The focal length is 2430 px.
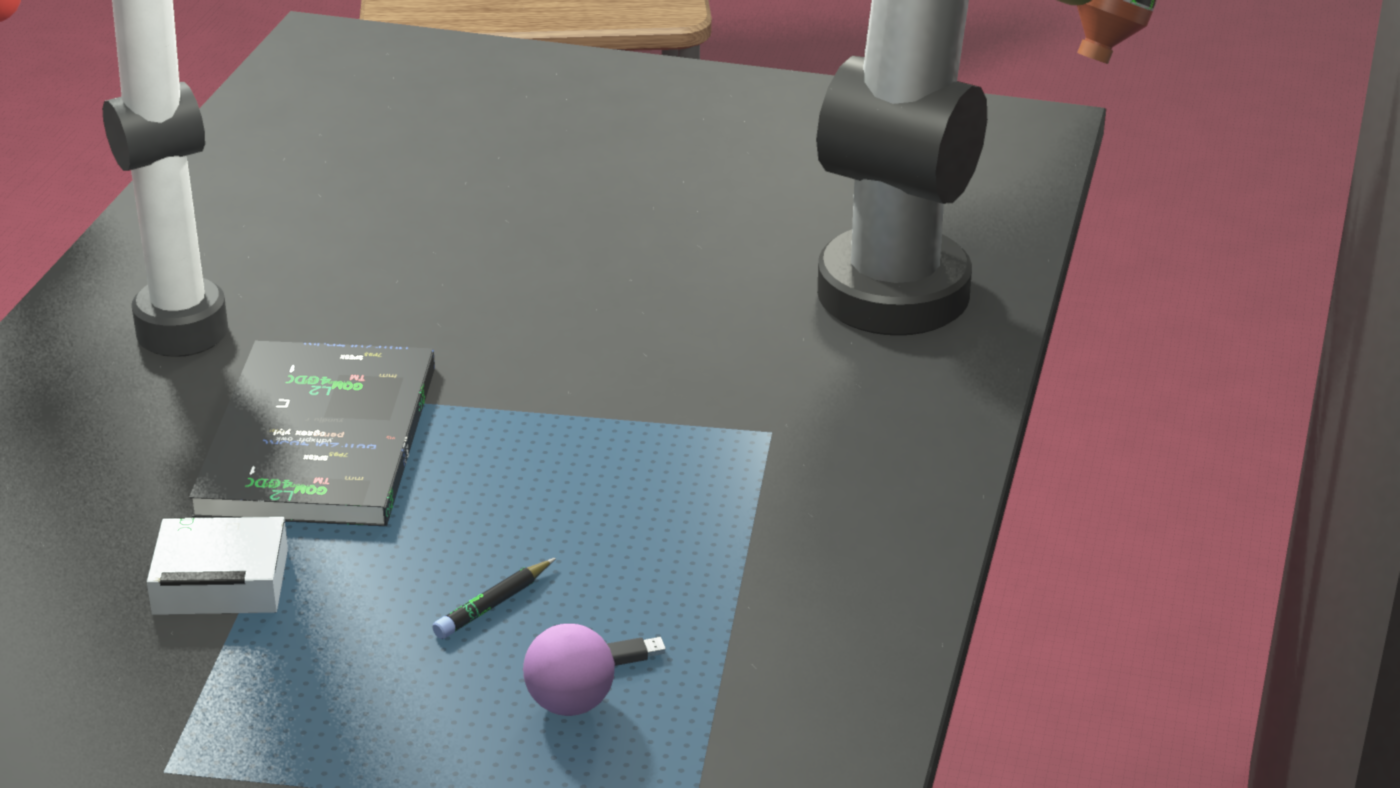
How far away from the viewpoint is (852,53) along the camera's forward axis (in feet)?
13.073

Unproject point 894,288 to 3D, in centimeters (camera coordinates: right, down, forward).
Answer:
(15.0, -8.1, 187.2)

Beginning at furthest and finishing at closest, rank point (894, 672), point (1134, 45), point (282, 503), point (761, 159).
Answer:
point (1134, 45) → point (761, 159) → point (282, 503) → point (894, 672)

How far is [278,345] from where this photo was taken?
6.020 ft

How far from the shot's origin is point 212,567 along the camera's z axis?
1.592 metres

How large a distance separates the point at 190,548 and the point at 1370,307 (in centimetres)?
78.9

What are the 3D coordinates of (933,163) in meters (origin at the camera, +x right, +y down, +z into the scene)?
(0.172, -0.170, 1.789)

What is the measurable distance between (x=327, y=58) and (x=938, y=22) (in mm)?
727

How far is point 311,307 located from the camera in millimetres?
1913

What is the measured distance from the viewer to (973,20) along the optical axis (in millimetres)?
4089

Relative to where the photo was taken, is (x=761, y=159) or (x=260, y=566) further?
(x=761, y=159)

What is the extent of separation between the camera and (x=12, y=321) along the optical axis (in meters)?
1.895

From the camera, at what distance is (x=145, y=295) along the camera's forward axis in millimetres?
1861

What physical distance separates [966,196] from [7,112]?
219.9 centimetres

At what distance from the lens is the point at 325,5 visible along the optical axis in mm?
4132

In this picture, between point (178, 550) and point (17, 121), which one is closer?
point (178, 550)

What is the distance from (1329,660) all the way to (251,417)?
77.7 centimetres
